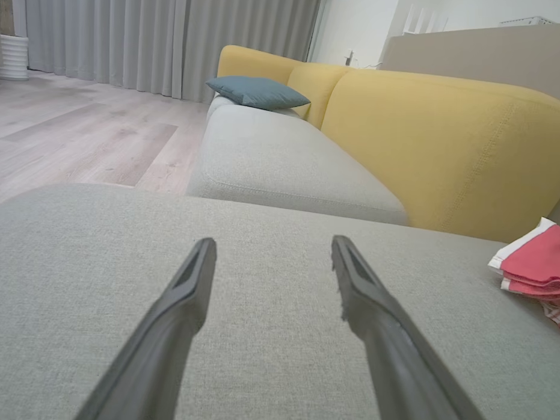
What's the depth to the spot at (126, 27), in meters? 3.100 m
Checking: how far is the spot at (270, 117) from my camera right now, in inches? 53.8 in
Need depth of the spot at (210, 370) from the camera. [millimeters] 210 mm
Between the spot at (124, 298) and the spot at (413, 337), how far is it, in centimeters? 25.1 cm
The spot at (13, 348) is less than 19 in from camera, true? Yep
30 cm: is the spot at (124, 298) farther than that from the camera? Nope
